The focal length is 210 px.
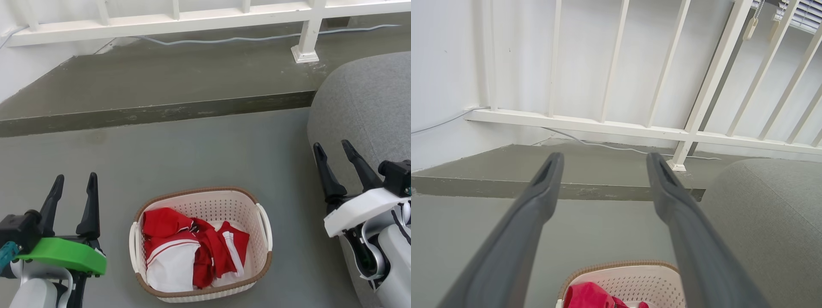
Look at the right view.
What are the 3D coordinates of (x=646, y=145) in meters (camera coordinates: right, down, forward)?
(0.154, -0.047, 1.100)

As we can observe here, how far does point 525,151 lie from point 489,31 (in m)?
0.433

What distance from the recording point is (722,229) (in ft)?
1.930

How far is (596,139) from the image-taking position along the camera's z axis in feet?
3.360

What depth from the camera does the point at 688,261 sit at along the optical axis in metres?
0.064

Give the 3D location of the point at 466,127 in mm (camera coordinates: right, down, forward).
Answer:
(-498, -87, 642)

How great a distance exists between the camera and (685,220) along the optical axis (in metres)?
0.071

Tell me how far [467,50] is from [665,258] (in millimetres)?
833

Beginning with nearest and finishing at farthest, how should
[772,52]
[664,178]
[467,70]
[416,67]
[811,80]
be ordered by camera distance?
[664,178] < [416,67] < [467,70] < [772,52] < [811,80]

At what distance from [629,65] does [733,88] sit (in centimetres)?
50.8

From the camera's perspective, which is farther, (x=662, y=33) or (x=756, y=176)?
(x=662, y=33)

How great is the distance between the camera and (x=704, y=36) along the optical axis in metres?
0.918

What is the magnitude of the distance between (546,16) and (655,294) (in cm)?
90.7

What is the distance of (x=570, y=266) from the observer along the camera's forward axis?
54.3 cm

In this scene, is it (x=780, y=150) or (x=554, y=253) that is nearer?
(x=554, y=253)

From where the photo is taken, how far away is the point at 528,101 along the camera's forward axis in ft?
2.654

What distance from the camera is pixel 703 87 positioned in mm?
807

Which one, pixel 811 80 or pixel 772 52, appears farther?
pixel 811 80

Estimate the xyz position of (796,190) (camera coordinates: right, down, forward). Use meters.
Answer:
(0.403, 0.082, 0.490)

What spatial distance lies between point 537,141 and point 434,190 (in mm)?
414

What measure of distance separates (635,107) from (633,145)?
0.190m

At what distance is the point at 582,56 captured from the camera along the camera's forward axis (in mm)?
846

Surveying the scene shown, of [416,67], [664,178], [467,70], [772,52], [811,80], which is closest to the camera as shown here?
[664,178]
